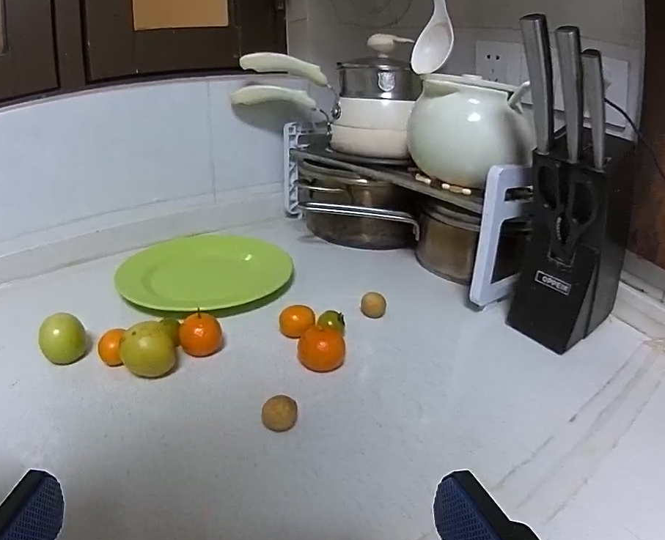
Looking at this photo, what's the depth of the green plate at 204,275? I need it in millimeters.
approx. 561mm

What distance is the white kettle at 467,135 from the camera at? I need it in millimeters.
approx. 478mm

How far away does the knife block at 566,289 sit from the point where this was shot? I need it in millimeters.
approx. 434mm

Check which of the spot at pixel 17,364 and the spot at pixel 279,254 is farther from the camera.
the spot at pixel 279,254

How far from the camera would you say the spot at pixel 336,373 is? I need it in millimeters.
approx. 395mm

What's the distance to the spot at pixel 321,172 from the camera position? I need it in millimeters.
approx. 648mm

Find the distance between the spot at pixel 446,261 and the camera. I need it in millimeters.
approx. 591mm

What's the range from the camera to the spot at pixel 311,116? I need it in millimeters.
approx. 782mm

